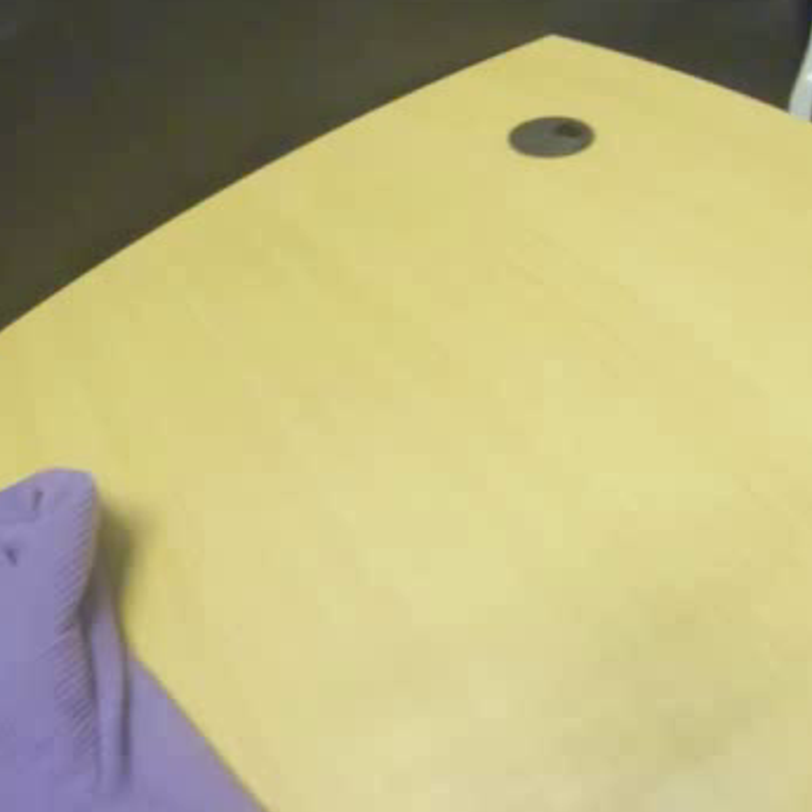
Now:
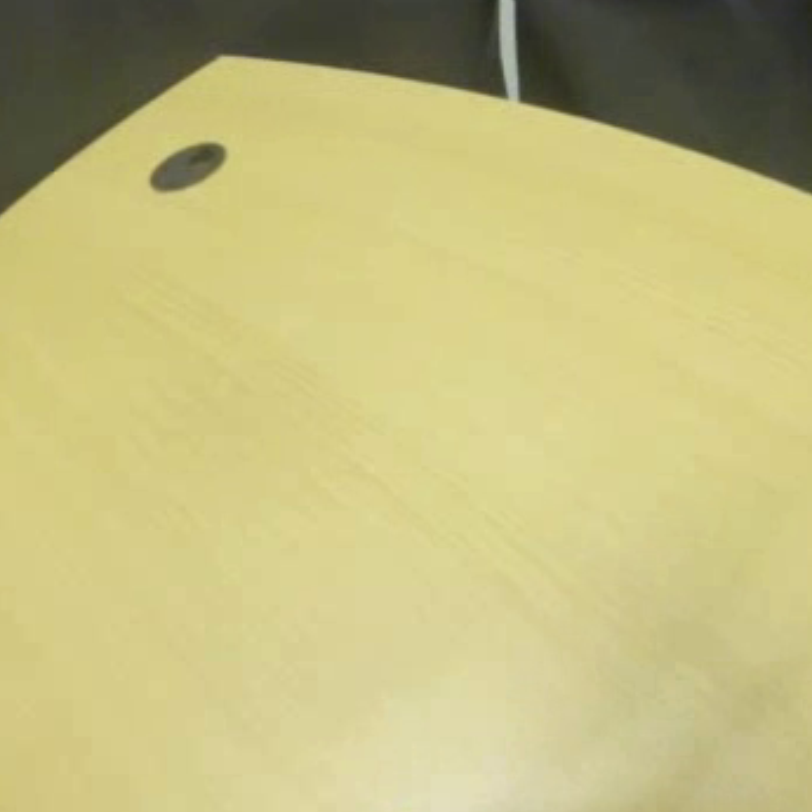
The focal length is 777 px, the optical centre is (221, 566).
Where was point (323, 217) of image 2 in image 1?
[710, 217]
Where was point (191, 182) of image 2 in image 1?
[559, 153]
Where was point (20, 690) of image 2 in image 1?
[373, 651]
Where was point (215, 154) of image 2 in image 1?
[581, 131]
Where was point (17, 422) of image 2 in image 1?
[369, 353]
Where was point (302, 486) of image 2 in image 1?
[722, 484]
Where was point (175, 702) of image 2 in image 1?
[576, 691]
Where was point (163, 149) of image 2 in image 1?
[517, 113]
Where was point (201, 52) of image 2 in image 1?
[533, 27]
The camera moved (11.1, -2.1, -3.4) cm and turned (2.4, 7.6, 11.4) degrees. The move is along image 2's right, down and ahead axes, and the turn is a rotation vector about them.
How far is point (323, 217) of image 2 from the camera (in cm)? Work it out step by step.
In image 1: (710, 217)
Lens distortion: too large to triangulate
Depth: about 37.9 cm
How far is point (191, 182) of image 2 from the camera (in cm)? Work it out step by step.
In image 1: (559, 153)
Lens distortion: too large to triangulate
Depth: about 45.5 cm
